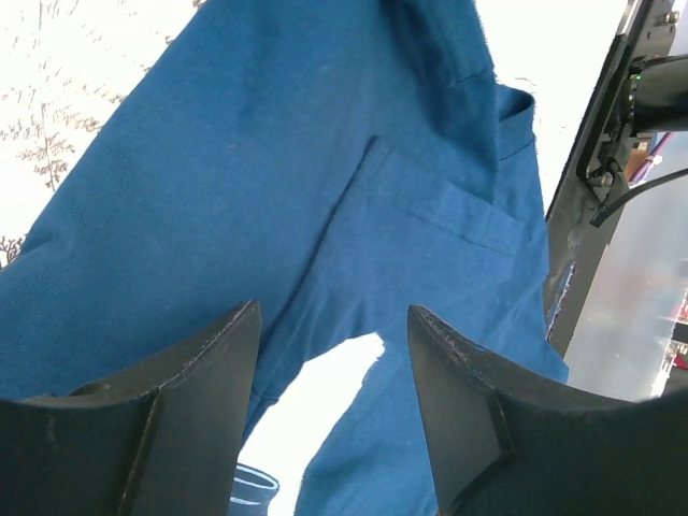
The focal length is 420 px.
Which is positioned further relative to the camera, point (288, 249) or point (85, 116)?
point (288, 249)

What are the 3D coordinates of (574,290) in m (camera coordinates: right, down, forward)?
(0.224, 0.027, 0.392)

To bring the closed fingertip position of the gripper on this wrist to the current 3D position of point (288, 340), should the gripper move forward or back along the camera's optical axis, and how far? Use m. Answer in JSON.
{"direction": "forward", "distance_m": 0.038}

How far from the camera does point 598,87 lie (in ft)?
1.143

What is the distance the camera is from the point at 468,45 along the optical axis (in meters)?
0.204

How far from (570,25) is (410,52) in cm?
17.8

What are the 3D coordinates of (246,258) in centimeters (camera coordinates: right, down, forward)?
(-3.7, -0.1, 17.4)

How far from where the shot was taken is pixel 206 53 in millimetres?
148

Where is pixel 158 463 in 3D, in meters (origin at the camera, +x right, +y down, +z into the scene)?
(-0.028, 0.032, 0.067)

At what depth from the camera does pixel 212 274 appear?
0.166 m

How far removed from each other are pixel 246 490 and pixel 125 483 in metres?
0.155

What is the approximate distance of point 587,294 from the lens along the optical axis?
1.353ft

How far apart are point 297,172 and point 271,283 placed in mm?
49

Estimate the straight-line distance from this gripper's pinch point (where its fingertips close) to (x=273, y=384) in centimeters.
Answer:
5.3

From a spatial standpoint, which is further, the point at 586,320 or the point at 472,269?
the point at 586,320

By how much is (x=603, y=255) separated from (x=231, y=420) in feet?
1.412

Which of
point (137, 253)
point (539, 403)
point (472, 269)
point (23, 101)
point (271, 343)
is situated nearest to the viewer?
point (539, 403)

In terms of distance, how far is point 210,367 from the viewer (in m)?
0.093

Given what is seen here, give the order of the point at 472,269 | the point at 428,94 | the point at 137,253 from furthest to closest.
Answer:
1. the point at 472,269
2. the point at 428,94
3. the point at 137,253

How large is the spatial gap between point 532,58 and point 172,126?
24.9cm

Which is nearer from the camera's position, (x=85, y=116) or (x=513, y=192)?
(x=85, y=116)

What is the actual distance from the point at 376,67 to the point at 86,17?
0.119 meters

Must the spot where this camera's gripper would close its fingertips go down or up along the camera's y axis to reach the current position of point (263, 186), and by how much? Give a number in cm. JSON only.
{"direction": "up", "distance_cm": 4.9}

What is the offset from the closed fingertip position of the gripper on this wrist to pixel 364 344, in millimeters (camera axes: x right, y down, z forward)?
(17, 27, 80)

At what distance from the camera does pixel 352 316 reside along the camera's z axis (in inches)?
8.42

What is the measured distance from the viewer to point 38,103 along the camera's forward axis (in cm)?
12.5

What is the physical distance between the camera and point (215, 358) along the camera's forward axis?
0.097 metres
